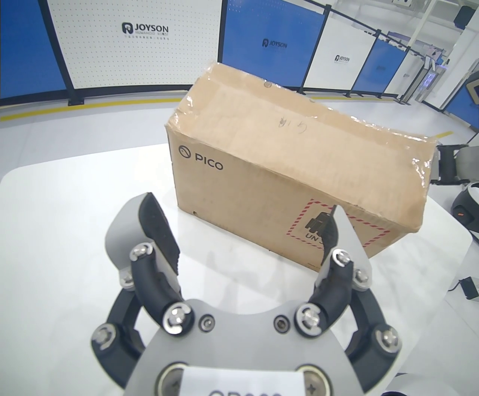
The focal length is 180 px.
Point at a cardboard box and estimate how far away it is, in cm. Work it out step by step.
Location: (263, 161)
Endpoints: (167, 130), (421, 222)
Apparent span = sqrt((421 - 167)^2 + (222 - 130)^2) = 270 px
True span: about 30.2 cm
Distance from the camera = focal length * true span / apparent span = 180 * 30.2 / 270 = 20.1 cm
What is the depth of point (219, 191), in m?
0.253
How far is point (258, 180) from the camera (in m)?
0.212
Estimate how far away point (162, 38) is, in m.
1.577
